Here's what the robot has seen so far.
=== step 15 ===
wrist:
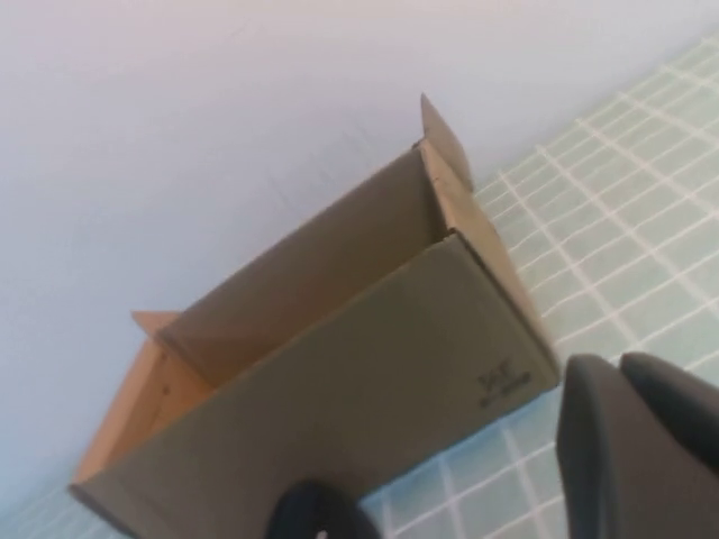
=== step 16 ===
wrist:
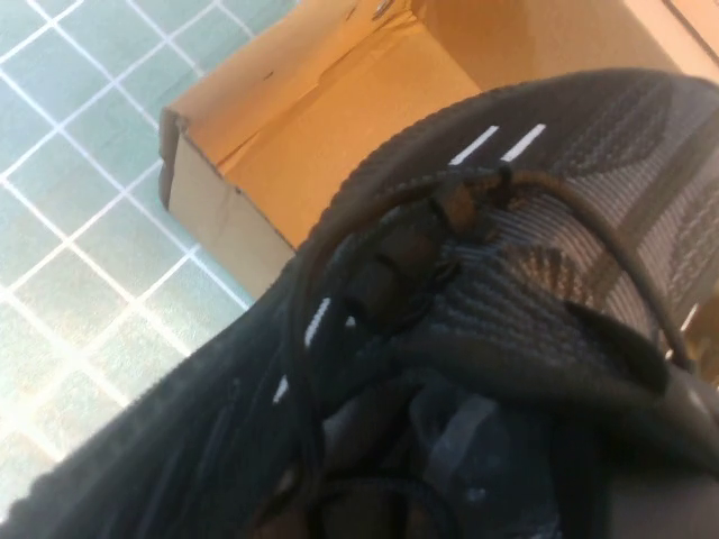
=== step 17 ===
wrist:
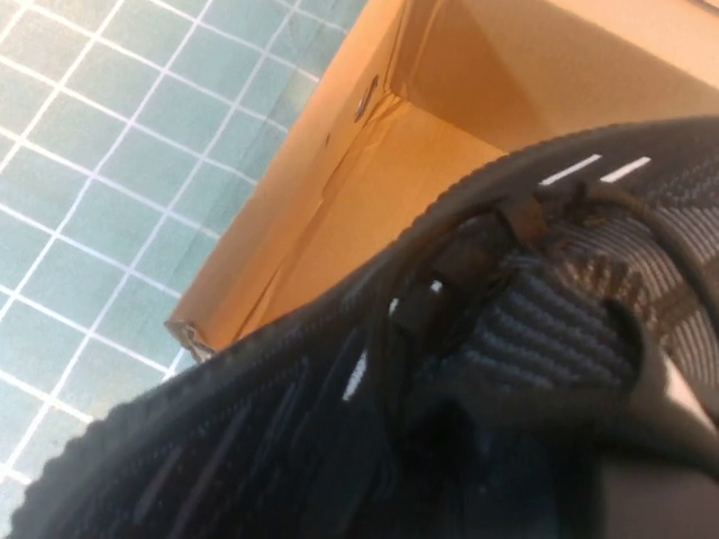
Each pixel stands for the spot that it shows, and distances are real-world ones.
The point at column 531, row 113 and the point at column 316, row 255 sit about 0.14 m from each other.
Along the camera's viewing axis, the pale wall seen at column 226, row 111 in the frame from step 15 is 0.70 m out.
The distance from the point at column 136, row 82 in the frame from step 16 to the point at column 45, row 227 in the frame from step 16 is 0.10 m.
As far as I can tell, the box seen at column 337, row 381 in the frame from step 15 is 0.41 m from the camera.
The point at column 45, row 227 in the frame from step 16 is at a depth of 0.36 m.
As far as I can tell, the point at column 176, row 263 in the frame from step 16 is 0.38 m from the camera.
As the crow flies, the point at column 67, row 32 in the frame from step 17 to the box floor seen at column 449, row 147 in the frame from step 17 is 0.25 m.
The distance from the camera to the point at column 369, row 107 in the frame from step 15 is 0.71 m.
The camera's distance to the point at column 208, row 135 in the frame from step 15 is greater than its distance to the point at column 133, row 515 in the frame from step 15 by 0.26 m.
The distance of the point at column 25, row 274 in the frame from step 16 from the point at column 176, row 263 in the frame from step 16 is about 0.08 m.
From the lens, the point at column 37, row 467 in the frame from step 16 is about 0.34 m away.
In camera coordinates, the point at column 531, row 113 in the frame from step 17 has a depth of 0.38 m.
